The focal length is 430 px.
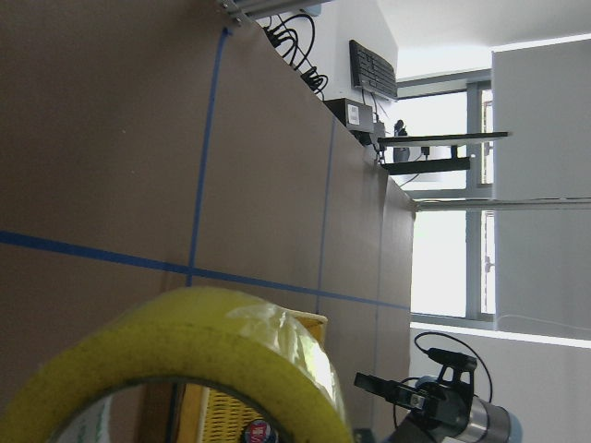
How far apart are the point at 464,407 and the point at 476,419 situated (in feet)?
0.08

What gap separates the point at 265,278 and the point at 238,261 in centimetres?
8.6

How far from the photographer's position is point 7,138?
370 millimetres

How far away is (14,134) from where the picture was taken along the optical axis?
0.38 m

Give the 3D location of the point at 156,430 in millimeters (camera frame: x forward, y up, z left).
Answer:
(528, -256, 171)

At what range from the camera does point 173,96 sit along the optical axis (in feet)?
1.79

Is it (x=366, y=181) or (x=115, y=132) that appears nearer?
(x=115, y=132)

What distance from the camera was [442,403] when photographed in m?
0.66

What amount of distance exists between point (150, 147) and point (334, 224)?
57.4 cm

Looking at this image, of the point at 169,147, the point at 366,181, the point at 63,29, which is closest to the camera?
the point at 63,29

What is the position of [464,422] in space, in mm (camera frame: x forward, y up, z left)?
(654, -305, -259)

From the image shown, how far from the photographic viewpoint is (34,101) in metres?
0.39

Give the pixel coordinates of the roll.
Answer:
(185, 346)

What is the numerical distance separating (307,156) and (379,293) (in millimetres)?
596

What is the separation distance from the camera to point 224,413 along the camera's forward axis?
633mm

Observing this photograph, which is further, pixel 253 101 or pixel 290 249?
pixel 290 249

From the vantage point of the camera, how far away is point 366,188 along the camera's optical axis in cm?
120.4

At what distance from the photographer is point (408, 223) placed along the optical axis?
1637 millimetres
